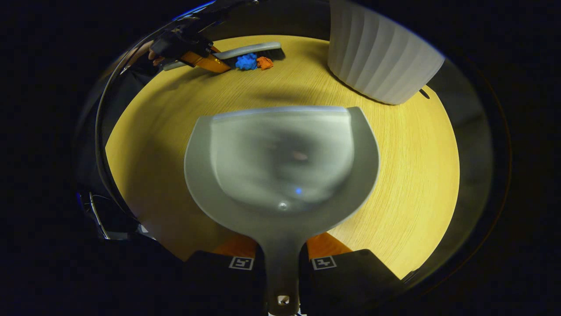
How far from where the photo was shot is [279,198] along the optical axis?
137 millimetres

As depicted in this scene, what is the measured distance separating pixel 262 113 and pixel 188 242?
0.707 ft

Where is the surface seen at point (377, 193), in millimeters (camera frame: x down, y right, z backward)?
(41, 109, -129)

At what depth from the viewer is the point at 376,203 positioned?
0.125 meters

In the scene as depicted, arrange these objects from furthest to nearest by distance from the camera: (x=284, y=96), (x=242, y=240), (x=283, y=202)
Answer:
(x=284, y=96) > (x=283, y=202) > (x=242, y=240)

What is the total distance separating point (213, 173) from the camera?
0.149 m

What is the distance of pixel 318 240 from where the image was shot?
0.093 m

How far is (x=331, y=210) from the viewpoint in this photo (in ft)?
0.377

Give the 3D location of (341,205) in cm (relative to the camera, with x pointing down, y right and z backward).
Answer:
(4.5, 5.4, -11.4)

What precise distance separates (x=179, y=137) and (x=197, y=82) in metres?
0.158

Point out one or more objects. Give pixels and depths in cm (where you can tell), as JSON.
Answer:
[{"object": "grey dustpan", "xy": [280, 162], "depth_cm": 14.5}, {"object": "white ribbed garbage bin", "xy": [379, 57]}]

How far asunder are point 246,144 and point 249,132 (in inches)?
0.64

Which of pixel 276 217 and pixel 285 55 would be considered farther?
pixel 285 55

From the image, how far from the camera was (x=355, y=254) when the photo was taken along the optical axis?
60mm

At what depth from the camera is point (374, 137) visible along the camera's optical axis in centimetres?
11.9

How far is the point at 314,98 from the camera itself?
0.574ft

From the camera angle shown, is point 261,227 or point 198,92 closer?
point 261,227

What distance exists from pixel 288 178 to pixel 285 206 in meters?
0.032
